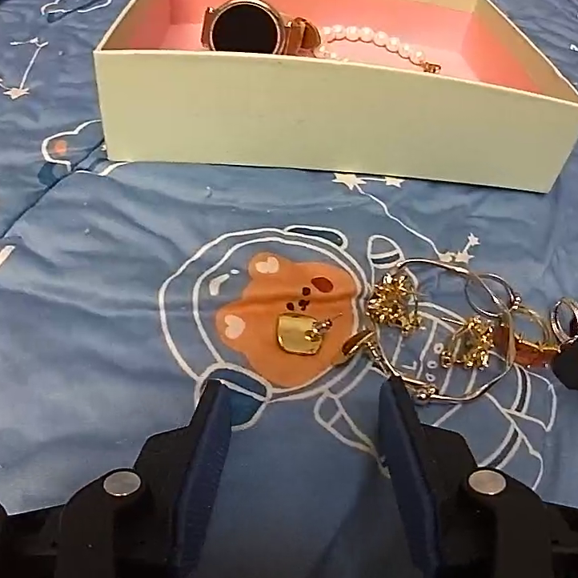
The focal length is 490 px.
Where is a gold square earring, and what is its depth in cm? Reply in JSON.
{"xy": [299, 339], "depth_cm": 14.1}
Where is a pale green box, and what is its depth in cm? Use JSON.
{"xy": [333, 126], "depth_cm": 17.9}
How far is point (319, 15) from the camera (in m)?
0.28
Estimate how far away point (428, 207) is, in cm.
19.1
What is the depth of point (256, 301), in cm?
14.7
